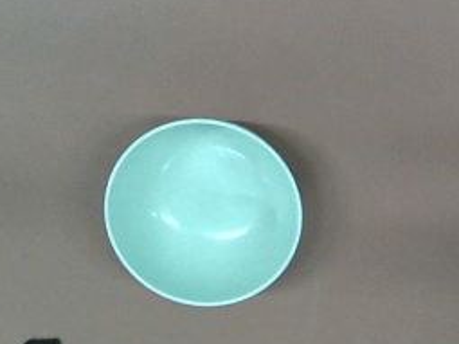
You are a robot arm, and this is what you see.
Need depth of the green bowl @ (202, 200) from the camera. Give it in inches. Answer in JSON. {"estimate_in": 20.7}
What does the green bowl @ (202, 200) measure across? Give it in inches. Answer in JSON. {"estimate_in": 5.4}
